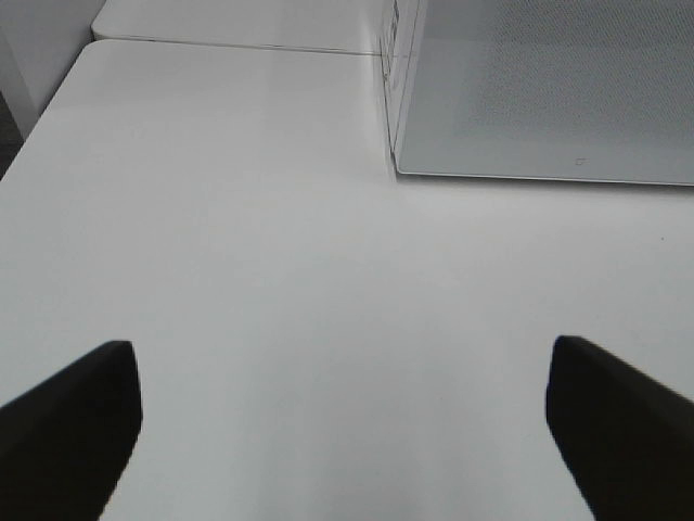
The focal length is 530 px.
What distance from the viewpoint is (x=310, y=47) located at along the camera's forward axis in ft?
2.24

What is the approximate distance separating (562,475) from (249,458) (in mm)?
193

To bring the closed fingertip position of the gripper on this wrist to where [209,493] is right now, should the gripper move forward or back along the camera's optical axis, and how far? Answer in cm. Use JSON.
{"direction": "forward", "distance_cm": 19.2}

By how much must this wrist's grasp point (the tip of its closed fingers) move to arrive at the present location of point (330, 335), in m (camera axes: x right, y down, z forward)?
(-0.011, 0.041, 0.272)

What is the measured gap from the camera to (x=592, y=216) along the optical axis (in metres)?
0.49

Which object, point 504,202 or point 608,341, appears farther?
point 504,202

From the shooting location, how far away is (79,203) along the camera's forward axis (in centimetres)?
47.1

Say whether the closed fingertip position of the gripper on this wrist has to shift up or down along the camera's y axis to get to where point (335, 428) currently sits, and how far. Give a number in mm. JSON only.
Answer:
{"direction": "down", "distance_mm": 91}

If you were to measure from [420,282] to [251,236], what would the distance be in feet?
0.49

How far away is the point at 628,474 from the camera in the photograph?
0.09 metres

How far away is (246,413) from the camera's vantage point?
0.35 meters

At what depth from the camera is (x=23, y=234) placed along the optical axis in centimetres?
44.3

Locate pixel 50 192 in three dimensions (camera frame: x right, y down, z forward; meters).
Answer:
(-0.261, -0.039, 0.479)

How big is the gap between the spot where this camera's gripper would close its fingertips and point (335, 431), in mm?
241

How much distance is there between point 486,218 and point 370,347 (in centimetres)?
17.4

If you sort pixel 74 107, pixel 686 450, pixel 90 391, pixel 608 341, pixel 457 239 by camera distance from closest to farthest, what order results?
pixel 686 450, pixel 90 391, pixel 608 341, pixel 457 239, pixel 74 107

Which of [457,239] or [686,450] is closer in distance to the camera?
[686,450]

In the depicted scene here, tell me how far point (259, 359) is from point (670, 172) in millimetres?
408

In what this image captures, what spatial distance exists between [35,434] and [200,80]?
0.59 metres

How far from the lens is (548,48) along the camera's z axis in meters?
0.41

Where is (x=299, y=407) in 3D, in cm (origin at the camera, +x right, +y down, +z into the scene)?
(-3.0, 11.2, 35.2)

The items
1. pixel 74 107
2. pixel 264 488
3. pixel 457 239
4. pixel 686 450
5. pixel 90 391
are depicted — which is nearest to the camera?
pixel 686 450

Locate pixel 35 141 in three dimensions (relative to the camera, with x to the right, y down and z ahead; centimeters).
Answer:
(-30.2, -9.3, 52.8)

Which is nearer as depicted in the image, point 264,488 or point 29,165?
point 264,488

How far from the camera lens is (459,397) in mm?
367

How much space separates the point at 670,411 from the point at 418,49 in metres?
0.38

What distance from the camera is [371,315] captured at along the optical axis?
408 mm
